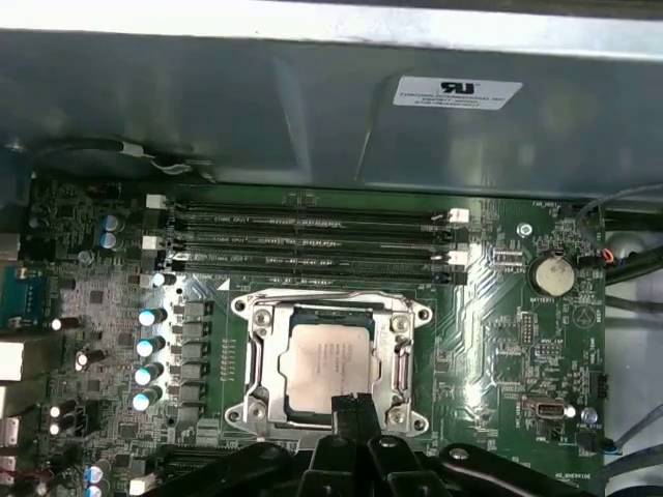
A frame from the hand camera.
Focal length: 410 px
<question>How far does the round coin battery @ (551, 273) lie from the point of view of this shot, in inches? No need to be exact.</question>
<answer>8 inches.</answer>
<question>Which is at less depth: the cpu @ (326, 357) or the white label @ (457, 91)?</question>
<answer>The white label.</answer>
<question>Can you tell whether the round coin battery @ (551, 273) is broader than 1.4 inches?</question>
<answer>No.</answer>
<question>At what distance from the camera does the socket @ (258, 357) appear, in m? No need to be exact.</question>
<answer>0.20 metres.</answer>
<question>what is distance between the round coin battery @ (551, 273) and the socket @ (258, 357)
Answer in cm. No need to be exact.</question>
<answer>15 centimetres.</answer>
